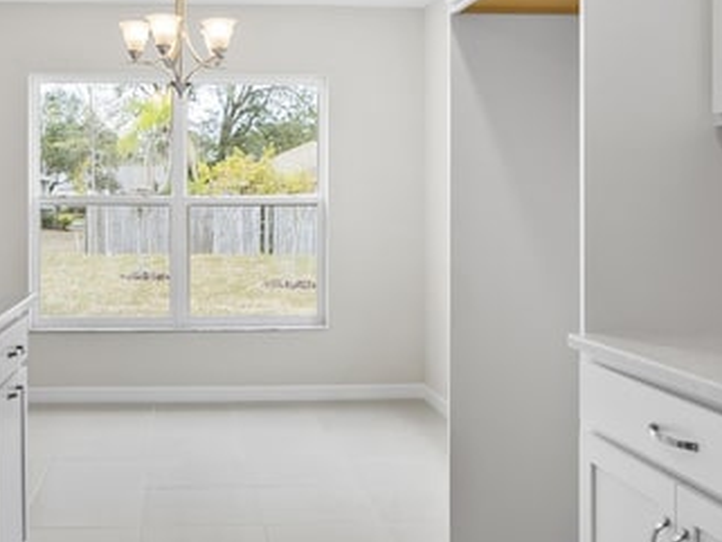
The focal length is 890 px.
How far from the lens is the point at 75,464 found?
4042 millimetres

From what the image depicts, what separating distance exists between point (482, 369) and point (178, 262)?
2.75 metres

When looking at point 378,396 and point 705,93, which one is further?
point 378,396

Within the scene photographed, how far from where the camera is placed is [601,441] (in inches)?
81.0

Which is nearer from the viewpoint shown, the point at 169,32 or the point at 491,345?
the point at 491,345

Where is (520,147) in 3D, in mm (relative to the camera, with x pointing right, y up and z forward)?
(521, 415, 3044)

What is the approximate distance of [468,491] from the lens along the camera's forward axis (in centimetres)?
309

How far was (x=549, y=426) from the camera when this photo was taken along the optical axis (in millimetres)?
3124

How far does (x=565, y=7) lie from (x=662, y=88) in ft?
3.04

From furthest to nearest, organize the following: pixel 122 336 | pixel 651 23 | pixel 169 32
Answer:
pixel 122 336
pixel 169 32
pixel 651 23

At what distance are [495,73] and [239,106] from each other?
2674mm

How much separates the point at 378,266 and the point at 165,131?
155 centimetres

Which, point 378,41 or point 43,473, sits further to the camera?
point 378,41

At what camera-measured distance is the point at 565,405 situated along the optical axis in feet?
10.3

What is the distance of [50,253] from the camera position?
5.22 metres

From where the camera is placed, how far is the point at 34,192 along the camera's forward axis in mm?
5142

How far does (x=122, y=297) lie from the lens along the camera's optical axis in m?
5.33

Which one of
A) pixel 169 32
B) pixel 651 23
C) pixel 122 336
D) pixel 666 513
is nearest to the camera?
pixel 666 513

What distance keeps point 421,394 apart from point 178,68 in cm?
248

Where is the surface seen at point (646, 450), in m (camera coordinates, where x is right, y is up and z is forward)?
(0.55, -0.35, 1.86)

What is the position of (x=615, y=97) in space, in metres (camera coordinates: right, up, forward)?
(0.58, 0.40, 2.14)

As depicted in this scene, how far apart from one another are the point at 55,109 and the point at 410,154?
2.19 m

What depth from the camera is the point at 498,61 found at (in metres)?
3.00
